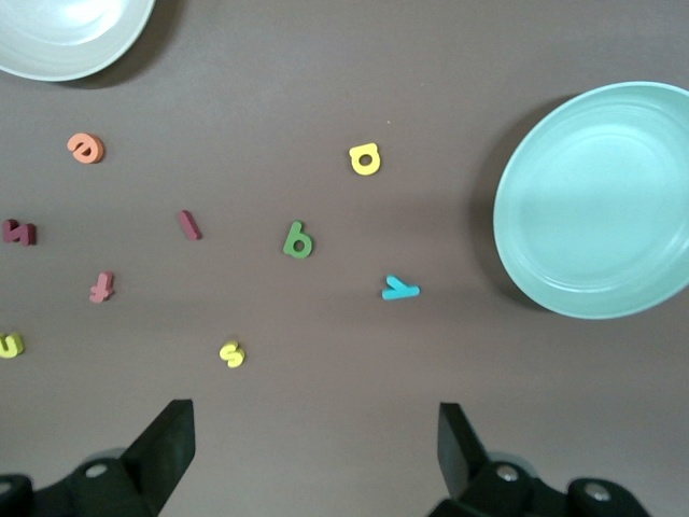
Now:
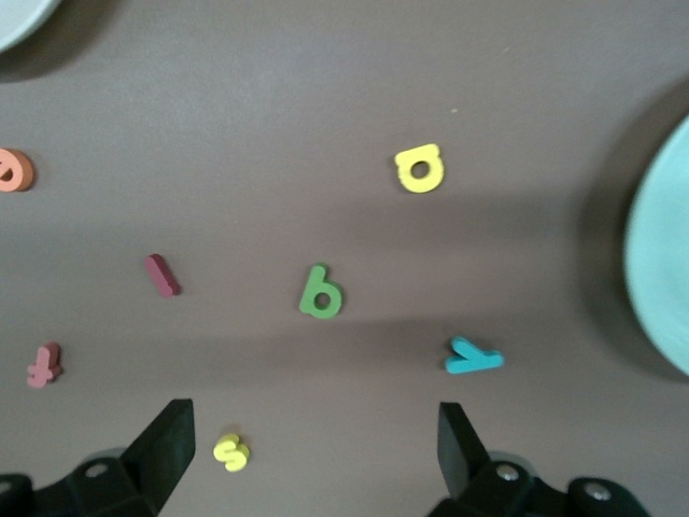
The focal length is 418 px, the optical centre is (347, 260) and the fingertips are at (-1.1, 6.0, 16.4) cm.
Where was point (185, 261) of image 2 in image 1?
[206, 215]
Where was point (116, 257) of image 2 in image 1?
[158, 212]
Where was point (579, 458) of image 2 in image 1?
[477, 376]
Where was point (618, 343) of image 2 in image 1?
[497, 281]
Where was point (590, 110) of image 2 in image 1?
[475, 127]
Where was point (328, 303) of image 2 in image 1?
[303, 247]
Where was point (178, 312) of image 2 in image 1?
[199, 252]
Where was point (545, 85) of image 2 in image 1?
[446, 109]
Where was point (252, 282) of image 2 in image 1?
[251, 232]
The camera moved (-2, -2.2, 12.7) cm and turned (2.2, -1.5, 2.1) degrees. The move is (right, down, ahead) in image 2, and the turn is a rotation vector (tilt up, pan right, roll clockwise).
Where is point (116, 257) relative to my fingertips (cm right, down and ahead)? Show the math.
Same point in image 1: (158, 212)
Lens distortion: small
Without the rotation = (158, 212) rotated by (-2.2, 1.5, -2.1) degrees = (170, 235)
Shift in x = 170 - 116 = 54 px
Pixels from centre = 170 - 347 = -177 px
Depth = (focal length * move right - pixels from centre * move ahead) / shift = (418 * (-2) - (-177) * 12.7) / 54 = (-836 - (-2247.9)) / 54 = 1411.9 / 54 = 26.1 cm
Right of the camera = (x - centre x) * depth / focal length = (116 - 347) * 26.1 / 418 = -14.4 cm
Down from the camera = (y - centre y) * depth / focal length = (257 - 260) * 26.1 / 418 = -0.2 cm
From the fingertips = (right, down, depth) - fingertips = (-14.4, -0.2, 26.1) - (-1.1, 6.0, 16.4) = (-13.3, -6.2, 9.7) cm
Would the fingertips close on that exact spot? no
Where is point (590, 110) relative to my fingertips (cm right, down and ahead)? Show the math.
Same point in image 1: (475, 127)
Lens distortion: small
Without the rotation = (475, 127) rotated by (-2.2, 1.5, -2.1) degrees = (481, 139)
Shift in x = 481 - 590 = -109 px
Pixels from centre = 481 - 347 = 134 px
Depth = (focal length * move right - pixels from centre * move ahead) / shift = (418 * (-2) - 134 * 12.7) / (-109) = (-836 - 1701.8) / (-109) = -2537.8 / (-109) = 23.3 cm
Right of the camera ≈ 13.7 cm
Down from the camera ≈ -8.5 cm
From the fingertips = (right, down, depth) - fingertips = (13.7, -8.5, 23.3) - (-1.1, 6.0, 16.4) = (14.8, -14.5, 6.9) cm
Would the fingertips close on that exact spot? no
